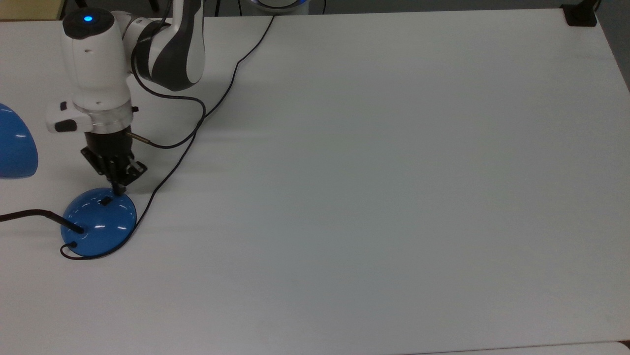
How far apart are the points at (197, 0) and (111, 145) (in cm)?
27.7
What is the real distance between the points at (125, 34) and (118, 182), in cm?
28.0
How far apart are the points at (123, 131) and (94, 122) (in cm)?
6.4
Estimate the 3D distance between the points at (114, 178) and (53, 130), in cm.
16.0
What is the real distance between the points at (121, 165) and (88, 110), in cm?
13.8
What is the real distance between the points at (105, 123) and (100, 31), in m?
0.150
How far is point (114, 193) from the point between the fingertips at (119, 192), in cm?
1.2
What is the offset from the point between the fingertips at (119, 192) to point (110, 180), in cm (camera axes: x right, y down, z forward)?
0.0, -2.4, -3.8
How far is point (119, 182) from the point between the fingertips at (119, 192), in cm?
4.6
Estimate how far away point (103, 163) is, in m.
0.795
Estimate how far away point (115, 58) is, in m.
0.639
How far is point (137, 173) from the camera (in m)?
0.787
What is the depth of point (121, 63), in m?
0.655
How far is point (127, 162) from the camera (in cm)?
77.8
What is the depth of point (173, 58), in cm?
67.7
